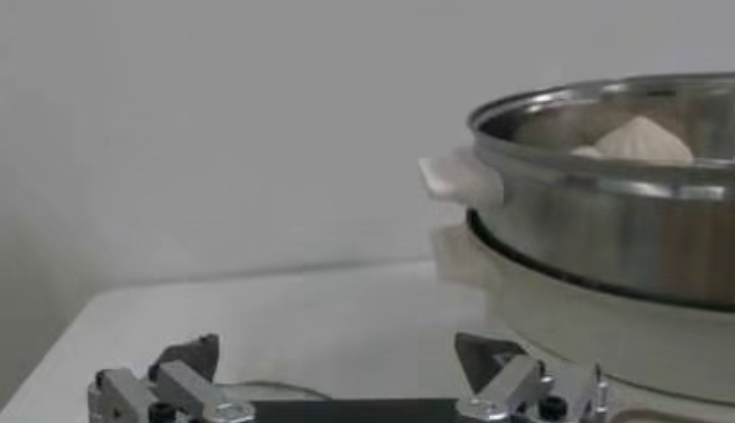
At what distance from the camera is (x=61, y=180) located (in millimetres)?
687

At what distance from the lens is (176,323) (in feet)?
2.087

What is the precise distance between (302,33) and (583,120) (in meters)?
0.314

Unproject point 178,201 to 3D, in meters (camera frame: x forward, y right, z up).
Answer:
(0.708, -0.233, 0.012)

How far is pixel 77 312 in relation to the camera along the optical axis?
2.445ft

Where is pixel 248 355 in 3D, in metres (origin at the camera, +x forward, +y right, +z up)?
(0.565, -0.116, -0.140)

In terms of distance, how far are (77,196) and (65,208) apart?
0.024 meters

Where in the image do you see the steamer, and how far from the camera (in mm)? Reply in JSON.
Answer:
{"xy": [680, 210], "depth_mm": 295}

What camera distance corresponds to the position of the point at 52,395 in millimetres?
521

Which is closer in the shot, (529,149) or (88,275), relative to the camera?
(529,149)

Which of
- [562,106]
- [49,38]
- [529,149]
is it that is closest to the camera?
[529,149]

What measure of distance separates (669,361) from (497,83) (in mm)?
430

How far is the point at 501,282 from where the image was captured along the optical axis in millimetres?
391

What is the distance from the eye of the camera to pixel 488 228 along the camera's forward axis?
406 millimetres

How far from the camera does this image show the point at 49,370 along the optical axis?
562 mm

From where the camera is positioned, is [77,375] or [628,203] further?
[77,375]

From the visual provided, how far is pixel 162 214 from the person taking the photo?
2.333 feet

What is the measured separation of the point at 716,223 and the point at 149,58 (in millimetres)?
573
